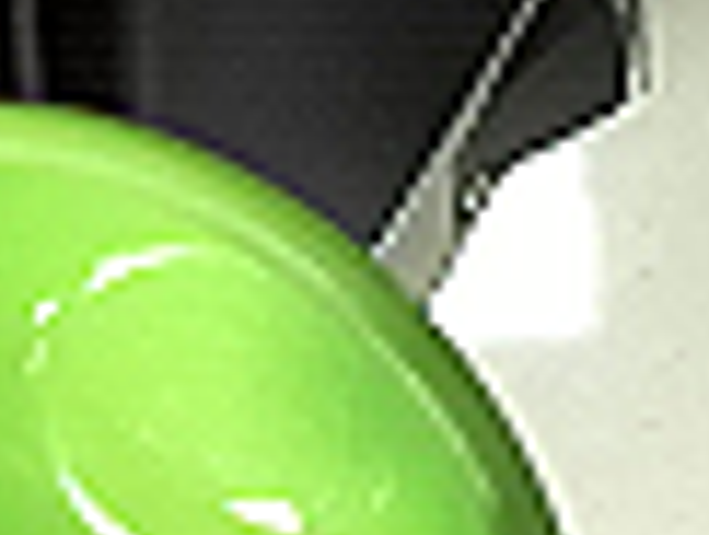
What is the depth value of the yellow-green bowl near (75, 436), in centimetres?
~17.0 cm.
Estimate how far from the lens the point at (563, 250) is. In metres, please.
~0.733 m.
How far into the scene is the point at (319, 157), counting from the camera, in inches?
~16.6 in.
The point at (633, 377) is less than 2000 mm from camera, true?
Yes.
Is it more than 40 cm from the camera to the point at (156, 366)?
No.
